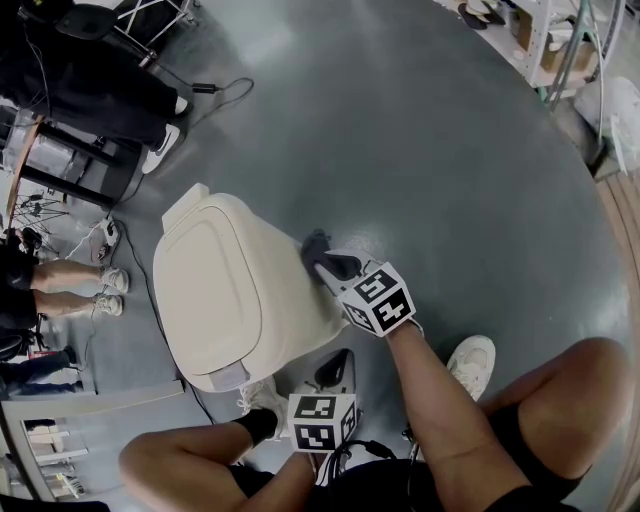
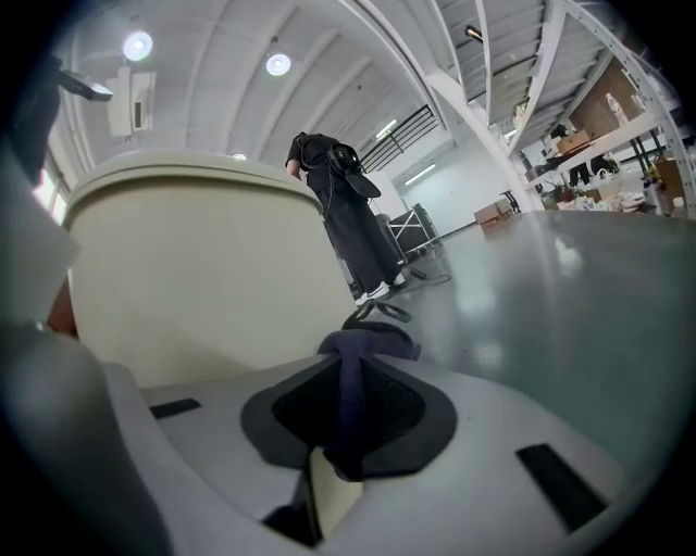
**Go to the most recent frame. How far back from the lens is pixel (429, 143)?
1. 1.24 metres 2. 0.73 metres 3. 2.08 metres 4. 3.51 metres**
4.

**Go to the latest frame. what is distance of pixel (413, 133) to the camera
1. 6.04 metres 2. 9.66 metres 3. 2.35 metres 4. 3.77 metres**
4.

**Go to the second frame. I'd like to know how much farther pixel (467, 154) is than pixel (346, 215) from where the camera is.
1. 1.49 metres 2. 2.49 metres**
2.

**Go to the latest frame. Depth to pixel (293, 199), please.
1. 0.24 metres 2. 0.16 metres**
2.

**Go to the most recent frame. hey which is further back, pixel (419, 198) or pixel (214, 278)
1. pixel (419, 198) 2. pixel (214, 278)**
1.

